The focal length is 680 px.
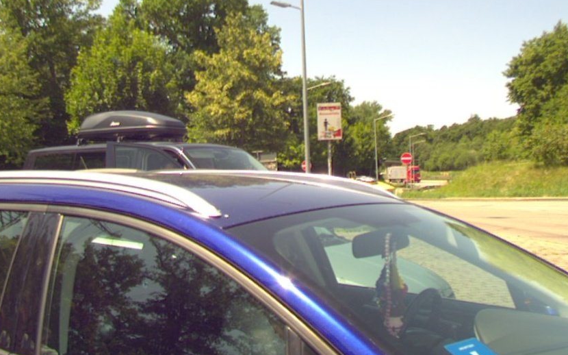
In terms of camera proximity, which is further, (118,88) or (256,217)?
(118,88)

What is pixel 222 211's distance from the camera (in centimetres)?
256

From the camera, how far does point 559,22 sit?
50693 mm

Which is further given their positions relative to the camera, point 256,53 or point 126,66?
point 126,66

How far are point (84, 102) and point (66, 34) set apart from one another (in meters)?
15.5

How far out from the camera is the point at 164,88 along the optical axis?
35345 millimetres

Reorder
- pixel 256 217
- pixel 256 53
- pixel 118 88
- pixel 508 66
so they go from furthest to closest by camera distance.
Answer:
pixel 508 66 → pixel 118 88 → pixel 256 53 → pixel 256 217

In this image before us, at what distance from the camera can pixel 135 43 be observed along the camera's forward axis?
3461 centimetres

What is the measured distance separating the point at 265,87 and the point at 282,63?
1.00 metres

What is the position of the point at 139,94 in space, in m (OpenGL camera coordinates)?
(-7.35, 4.06, -33.74)

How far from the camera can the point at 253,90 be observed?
24.4 m

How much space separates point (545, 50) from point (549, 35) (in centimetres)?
250

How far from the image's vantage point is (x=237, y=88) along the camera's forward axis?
81.3ft

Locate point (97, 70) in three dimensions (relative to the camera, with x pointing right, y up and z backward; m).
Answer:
(-9.65, 5.34, -34.26)

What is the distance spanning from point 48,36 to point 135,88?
15.3 m

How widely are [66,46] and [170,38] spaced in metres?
22.2

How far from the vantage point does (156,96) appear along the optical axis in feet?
114

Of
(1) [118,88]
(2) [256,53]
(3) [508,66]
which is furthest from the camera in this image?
(3) [508,66]

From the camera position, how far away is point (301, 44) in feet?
89.8

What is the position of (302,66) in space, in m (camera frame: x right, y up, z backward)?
(0.64, 4.28, -27.22)

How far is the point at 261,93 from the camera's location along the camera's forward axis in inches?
907

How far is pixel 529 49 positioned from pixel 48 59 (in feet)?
116
